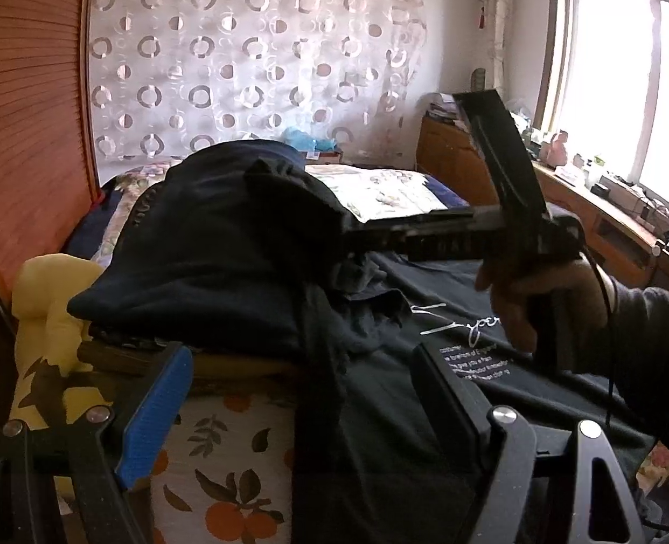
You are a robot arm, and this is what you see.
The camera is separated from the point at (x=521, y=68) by 1.69 m.
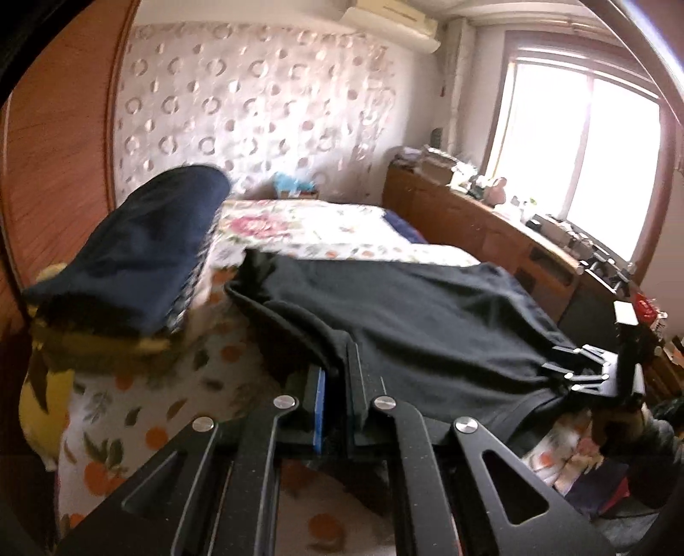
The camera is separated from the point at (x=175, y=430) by 0.15 m.
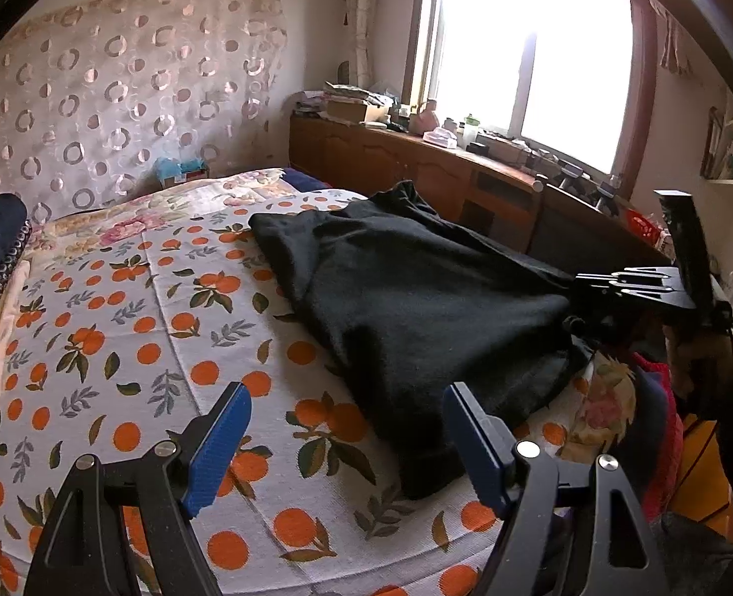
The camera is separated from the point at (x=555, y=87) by 1.12 m.
